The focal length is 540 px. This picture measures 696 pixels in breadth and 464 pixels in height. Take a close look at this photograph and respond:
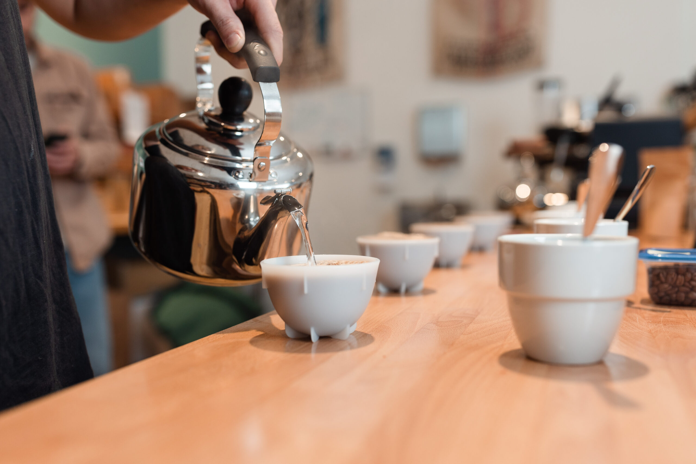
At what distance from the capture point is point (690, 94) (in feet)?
7.97

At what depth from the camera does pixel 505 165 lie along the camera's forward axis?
121 inches

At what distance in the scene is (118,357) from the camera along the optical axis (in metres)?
2.63

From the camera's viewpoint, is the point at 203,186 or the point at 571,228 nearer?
the point at 203,186

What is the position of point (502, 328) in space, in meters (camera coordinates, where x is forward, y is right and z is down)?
(0.57, 0.16, 0.10)

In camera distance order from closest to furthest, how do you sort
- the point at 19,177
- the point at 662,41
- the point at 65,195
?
the point at 19,177 → the point at 65,195 → the point at 662,41

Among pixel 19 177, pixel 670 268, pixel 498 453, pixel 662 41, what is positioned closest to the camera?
pixel 498 453

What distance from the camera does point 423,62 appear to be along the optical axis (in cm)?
320

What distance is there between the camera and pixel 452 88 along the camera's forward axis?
3.15 meters

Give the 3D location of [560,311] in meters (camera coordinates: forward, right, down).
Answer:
(0.44, 0.17, 0.06)

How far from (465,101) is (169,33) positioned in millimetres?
2218

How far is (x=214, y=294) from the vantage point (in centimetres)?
225

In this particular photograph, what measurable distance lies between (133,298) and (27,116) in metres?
2.19

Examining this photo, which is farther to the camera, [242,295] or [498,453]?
[242,295]

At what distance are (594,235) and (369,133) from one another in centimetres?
298

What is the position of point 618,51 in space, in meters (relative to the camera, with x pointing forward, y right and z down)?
(2.67, 1.33, -0.89)

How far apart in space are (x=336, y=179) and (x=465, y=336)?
299 cm

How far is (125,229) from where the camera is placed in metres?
2.53

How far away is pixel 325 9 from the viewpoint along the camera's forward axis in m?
3.35

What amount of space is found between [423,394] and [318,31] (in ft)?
10.9

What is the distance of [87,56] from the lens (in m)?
3.86

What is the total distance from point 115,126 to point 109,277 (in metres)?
1.03

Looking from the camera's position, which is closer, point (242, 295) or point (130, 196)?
point (130, 196)
